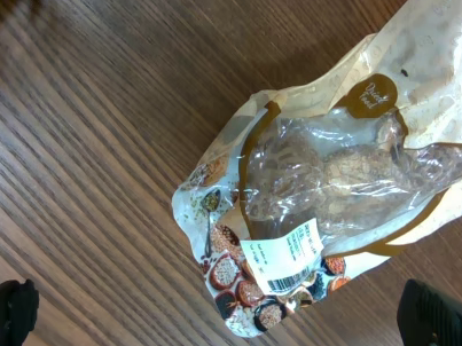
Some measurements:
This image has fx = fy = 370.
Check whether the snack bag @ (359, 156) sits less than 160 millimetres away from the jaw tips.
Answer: Yes
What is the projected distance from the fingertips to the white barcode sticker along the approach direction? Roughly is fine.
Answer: 74 millimetres
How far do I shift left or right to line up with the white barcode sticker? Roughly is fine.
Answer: 33 millimetres right
